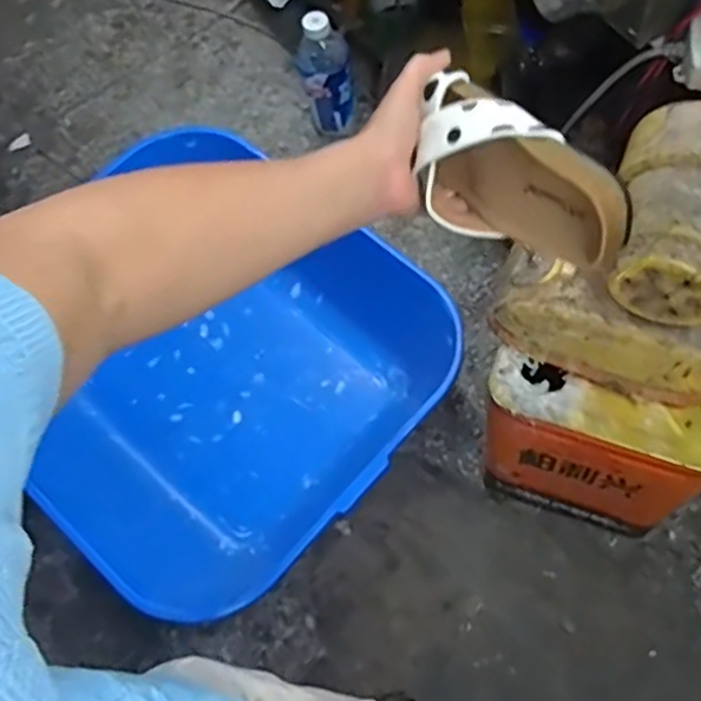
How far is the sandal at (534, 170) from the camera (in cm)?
50.5
